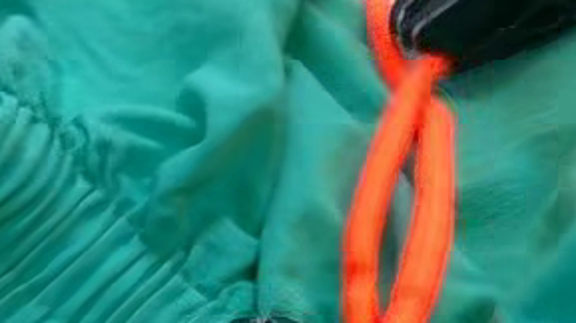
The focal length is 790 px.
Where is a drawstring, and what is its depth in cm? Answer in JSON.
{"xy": [417, 122], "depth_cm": 13.8}
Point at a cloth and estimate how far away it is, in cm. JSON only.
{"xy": [40, 132], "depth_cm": 10.7}
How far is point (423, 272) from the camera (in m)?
0.11
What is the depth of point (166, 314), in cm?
10.2
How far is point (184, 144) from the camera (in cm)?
11.8
